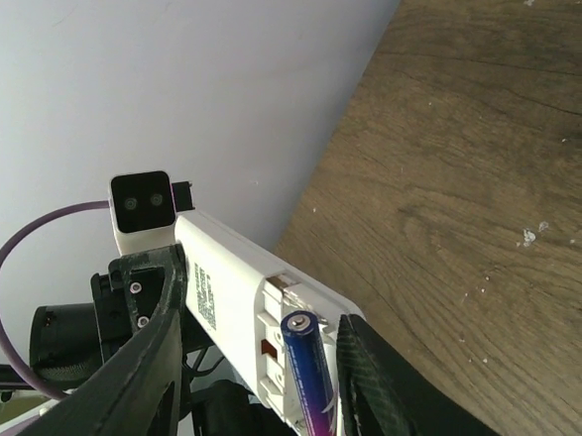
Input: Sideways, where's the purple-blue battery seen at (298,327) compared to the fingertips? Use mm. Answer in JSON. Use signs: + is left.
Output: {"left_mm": -8}
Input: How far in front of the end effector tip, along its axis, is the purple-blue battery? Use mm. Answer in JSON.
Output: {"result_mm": 8}
